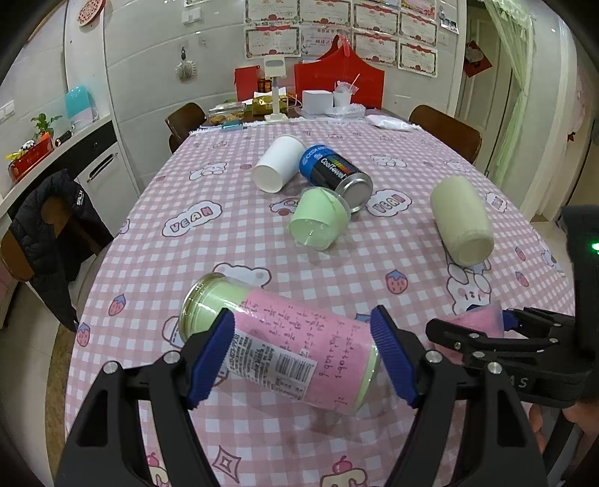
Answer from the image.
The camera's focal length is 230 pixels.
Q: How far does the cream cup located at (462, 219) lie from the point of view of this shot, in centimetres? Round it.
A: around 22 centimetres
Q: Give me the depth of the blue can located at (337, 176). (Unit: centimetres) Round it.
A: around 27 centimetres
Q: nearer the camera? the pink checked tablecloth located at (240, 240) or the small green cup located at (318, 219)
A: the small green cup
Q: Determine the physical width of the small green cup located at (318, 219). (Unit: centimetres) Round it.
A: around 6 centimetres
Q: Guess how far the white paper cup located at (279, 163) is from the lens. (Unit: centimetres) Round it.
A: around 32 centimetres
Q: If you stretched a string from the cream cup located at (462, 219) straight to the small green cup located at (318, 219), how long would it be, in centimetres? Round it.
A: around 17 centimetres
